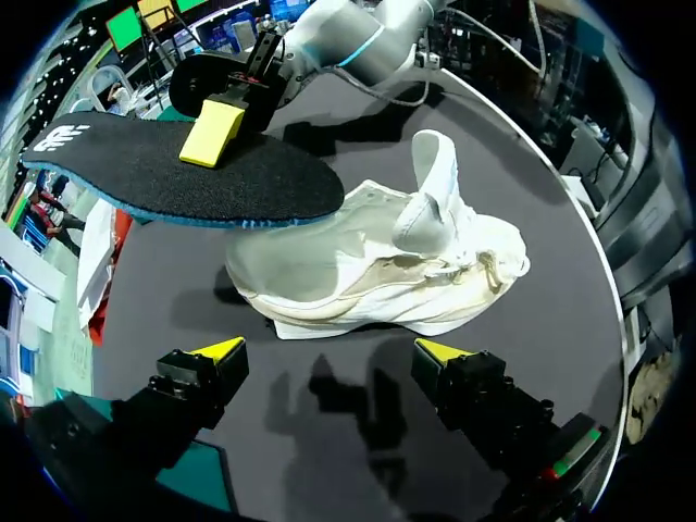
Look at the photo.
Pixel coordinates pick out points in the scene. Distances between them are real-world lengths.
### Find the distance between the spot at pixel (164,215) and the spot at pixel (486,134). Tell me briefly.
Around 53.2 cm, point to point.

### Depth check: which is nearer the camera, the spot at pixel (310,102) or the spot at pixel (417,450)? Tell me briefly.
The spot at pixel (417,450) is in front.

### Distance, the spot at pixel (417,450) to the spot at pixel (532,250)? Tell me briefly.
About 28.2 cm.

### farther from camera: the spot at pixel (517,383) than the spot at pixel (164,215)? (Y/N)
Y

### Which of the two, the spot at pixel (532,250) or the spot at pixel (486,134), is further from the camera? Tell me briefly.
The spot at pixel (486,134), I'd say.

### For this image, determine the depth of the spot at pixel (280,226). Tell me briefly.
It's about 10.4 cm away.

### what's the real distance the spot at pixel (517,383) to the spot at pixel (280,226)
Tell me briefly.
It's about 27.2 cm.

